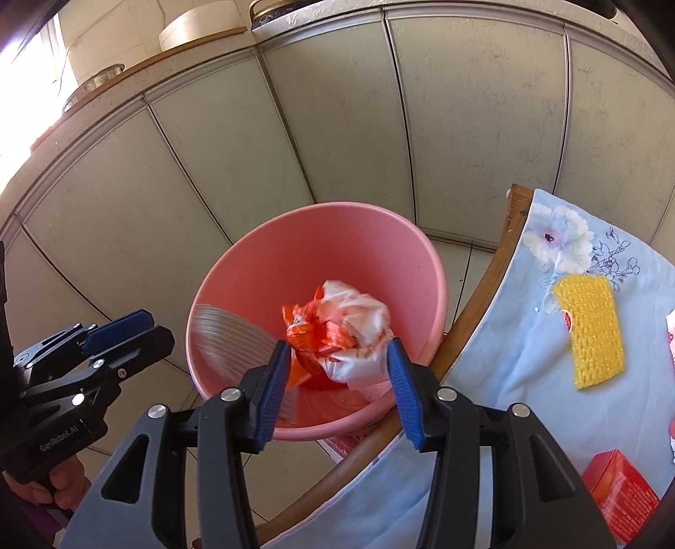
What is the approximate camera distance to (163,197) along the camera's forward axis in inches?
17.94

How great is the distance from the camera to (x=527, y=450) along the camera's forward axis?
0.148ft

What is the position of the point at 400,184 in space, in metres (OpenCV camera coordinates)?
(0.180, -0.275, 0.707)

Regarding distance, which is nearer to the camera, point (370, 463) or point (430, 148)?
point (370, 463)

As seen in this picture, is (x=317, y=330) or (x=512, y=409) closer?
(x=512, y=409)

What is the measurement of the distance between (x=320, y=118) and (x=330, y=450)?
0.79 metres

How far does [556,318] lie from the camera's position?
0.14 m

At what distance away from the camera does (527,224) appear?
7.45 inches

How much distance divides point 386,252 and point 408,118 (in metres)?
0.47

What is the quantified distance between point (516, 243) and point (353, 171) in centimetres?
64.8

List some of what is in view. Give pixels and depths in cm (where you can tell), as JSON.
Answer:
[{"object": "blue flowered tablecloth", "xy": [527, 372], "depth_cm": 12.5}, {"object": "crumpled orange-and-white wrapper", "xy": [338, 321], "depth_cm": 12.2}, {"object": "red box", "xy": [620, 486]}, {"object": "yellow sponge", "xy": [591, 330]}]

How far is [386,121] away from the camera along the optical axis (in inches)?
22.32

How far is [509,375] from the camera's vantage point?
0.420 ft

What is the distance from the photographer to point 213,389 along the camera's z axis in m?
0.17

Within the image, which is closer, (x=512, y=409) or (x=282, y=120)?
(x=512, y=409)

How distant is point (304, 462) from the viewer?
51.8 centimetres

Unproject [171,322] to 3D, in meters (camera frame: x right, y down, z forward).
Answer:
(-0.416, 0.107, 0.543)

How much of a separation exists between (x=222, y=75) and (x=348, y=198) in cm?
57.2
